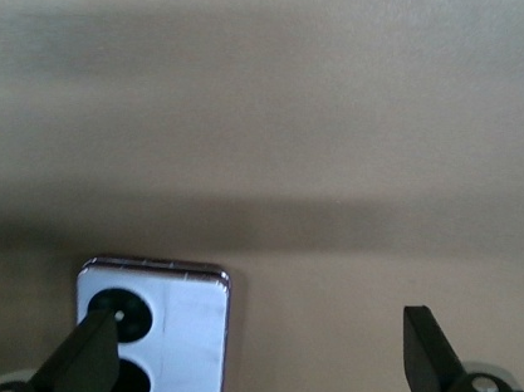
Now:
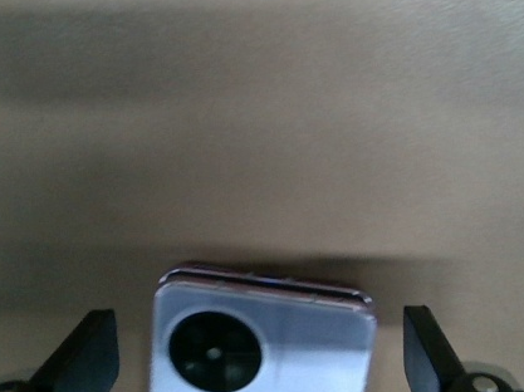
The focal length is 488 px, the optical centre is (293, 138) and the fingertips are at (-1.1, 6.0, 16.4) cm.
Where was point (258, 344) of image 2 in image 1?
[149, 309]
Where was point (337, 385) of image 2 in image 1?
[206, 335]
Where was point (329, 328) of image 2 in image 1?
[198, 296]
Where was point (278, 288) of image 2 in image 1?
[162, 271]
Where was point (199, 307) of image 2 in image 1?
[107, 285]
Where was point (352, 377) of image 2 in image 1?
[216, 329]
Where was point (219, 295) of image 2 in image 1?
[120, 277]
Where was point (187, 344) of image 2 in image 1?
[101, 310]
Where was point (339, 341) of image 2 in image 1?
[205, 304]
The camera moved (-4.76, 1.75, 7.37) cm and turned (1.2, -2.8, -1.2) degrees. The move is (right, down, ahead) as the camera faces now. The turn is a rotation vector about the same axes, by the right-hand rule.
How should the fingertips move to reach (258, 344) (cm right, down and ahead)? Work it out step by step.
Match in image 1: (149, 309)
Lens distortion: small
Corrected for the turn = (149, 309) rotated by (-1.2, 2.8, 1.2) degrees = (170, 315)
Shift in x = 170 - 258 = -88 px
Pixels from centre = 170 - 293 = -123 px
Depth = (focal length · move right - pixels from centre · move ahead) / shift = (488 · (-4.76) - (-123) · 7.37) / (-88) = (-2322.88 - (-906.51)) / (-88) = -1416.37 / (-88) = 16.1 cm
Right of the camera = (x - centre x) · depth / focal length = (258 - 293) · 16.1 / 488 = -1.2 cm
Down from the camera = (y - centre y) · depth / focal length = (344 - 138) · 16.1 / 488 = 6.8 cm
From the fingertips = (right, down, depth) - fingertips = (-1.2, 6.8, 16.1) - (-1.1, 6.0, 16.4) = (-0.1, 0.8, -0.3) cm
Would the fingertips close on that exact spot? yes
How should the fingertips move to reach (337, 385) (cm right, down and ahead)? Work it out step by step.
Match in image 1: (206, 335)
Lens distortion: small
Corrected for the turn = (206, 335) rotated by (-1.2, 2.8, 1.2) degrees = (226, 344)
Shift in x = 226 - 337 = -111 px
Pixels from centre = 226 - 293 = -67 px
Depth = (focal length · move right - pixels from centre · move ahead) / shift = (488 · (-4.76) - (-67) · 7.37) / (-111) = (-2322.88 - (-493.79)) / (-111) = -1829.09 / (-111) = 16.5 cm
Right of the camera = (x - centre x) · depth / focal length = (337 - 293) · 16.5 / 488 = 1.5 cm
Down from the camera = (y - centre y) · depth / focal length = (385 - 138) · 16.5 / 488 = 8.4 cm
From the fingertips = (right, down, depth) - fingertips = (1.5, 8.4, 16.5) - (-1.1, 6.0, 16.4) = (2.6, 2.4, 0.1) cm
Would the fingertips close on that exact spot? no
